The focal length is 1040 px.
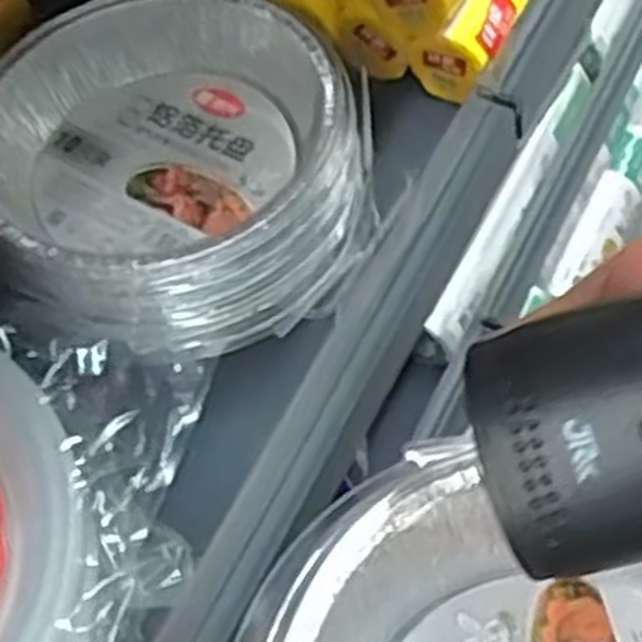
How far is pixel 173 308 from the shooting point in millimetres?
469

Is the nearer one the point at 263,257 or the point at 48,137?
the point at 263,257

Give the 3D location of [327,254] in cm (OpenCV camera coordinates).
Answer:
(0.3, -3.1, 48.7)

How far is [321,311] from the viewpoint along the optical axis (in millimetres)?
496

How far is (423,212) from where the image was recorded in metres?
0.55

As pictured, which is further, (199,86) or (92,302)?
(199,86)

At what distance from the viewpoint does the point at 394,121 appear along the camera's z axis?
0.61 meters

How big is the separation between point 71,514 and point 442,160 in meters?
0.27

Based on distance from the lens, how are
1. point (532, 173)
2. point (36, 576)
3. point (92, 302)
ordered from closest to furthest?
1. point (36, 576)
2. point (92, 302)
3. point (532, 173)

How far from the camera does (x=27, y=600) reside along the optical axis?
1.384ft

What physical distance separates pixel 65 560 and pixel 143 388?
105 millimetres

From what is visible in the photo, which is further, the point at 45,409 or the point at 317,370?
the point at 317,370

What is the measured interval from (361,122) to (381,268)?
7.7 cm

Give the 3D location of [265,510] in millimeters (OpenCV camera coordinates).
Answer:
(-25, 88, 482)

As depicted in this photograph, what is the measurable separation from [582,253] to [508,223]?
0.883 ft

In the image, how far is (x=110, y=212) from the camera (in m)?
0.51

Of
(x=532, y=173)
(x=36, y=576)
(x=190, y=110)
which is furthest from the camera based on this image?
(x=532, y=173)

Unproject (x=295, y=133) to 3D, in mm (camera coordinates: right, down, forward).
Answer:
(-13, -96, 539)

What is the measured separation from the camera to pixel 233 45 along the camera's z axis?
539 millimetres

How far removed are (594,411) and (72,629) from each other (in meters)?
0.24

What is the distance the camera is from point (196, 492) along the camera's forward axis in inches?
19.58

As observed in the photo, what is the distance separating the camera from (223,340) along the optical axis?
48.5 centimetres

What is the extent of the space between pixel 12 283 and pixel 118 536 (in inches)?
4.99
